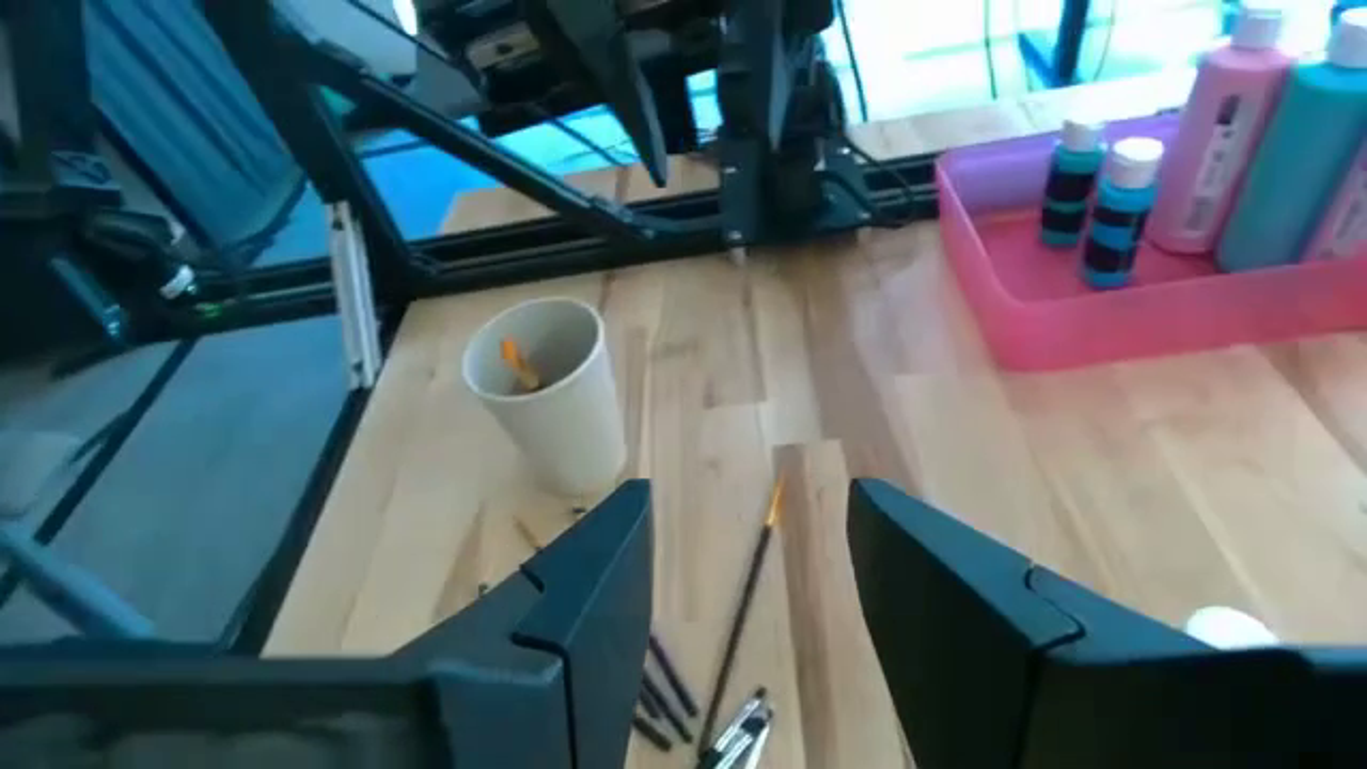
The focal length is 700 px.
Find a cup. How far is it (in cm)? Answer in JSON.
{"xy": [562, 419], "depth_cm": 38.3}
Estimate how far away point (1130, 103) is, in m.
0.638
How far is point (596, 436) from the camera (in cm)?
41.3
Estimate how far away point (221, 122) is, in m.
2.485
